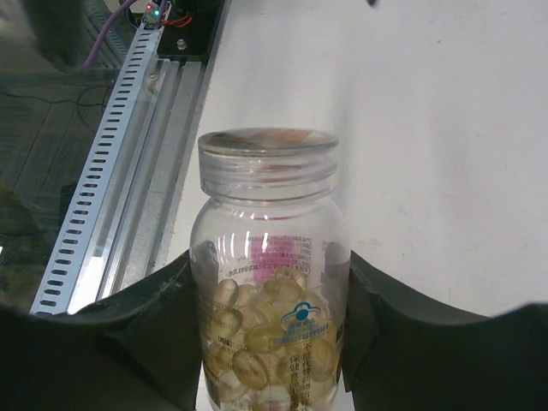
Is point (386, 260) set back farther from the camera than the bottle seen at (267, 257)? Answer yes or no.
yes
